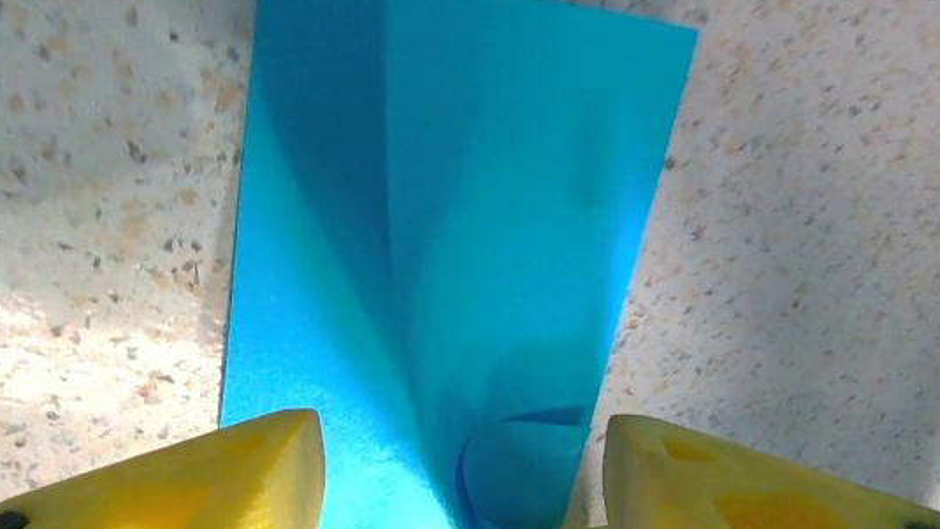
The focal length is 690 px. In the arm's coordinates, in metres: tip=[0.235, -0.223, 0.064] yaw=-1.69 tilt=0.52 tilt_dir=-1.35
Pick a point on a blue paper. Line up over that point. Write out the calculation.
Blue paper: pixel (459, 139)
Going straight down, the gripper lands at: (334, 293)
Offset right in the image ≈ 0.030 m
Offset up in the image ≈ 0.030 m
Image right, in the arm's axes = (cos(yaw), sin(yaw)) = (cos(-1.69), sin(-1.69)) = (-0.119, -0.993)
Image up, in the arm's axes = (-sin(yaw), cos(yaw)) = (0.993, -0.119)
Move = offset right × image right + offset up × image up = 0.030 × (-0.119, -0.993) + 0.030 × (0.993, -0.119) = (0.026, -0.033) m
Target = tip + move = (0.235, -0.223) + (0.026, -0.033) = (0.261, -0.256) m
Length of the move = √(0.026² + (-0.033)²) = 0.042 m
Lined up to begin with (within 0.02 m)? 0.042 ≥ 0.02, so no
